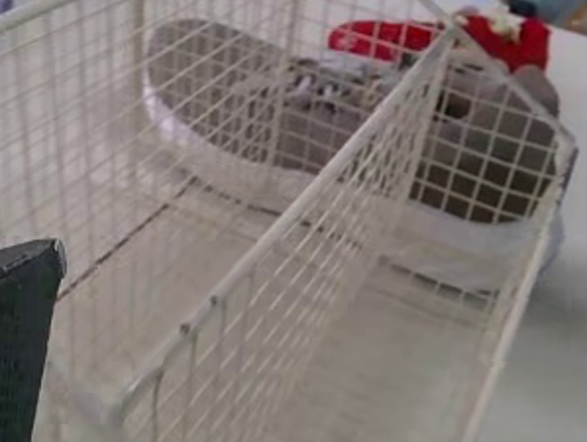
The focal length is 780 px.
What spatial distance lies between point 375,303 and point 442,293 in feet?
0.124

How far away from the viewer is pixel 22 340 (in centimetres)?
8.5

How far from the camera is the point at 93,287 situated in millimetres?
366

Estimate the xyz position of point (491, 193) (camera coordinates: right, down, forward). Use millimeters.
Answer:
(94, -13, 371)

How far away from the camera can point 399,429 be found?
0.337 m

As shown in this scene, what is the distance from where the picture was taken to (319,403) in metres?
0.339

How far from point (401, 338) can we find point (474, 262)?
0.177ft

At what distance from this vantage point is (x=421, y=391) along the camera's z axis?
1.164 feet

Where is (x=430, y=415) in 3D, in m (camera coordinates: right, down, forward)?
(0.060, 0.086, 0.346)

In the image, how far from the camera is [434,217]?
1.282ft

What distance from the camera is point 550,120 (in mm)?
328

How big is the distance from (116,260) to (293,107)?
0.119 metres

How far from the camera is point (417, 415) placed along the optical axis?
1.131 ft

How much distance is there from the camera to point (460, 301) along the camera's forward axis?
1.317 feet

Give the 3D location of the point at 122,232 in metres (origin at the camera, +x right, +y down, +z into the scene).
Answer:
(-0.089, 0.006, 0.400)
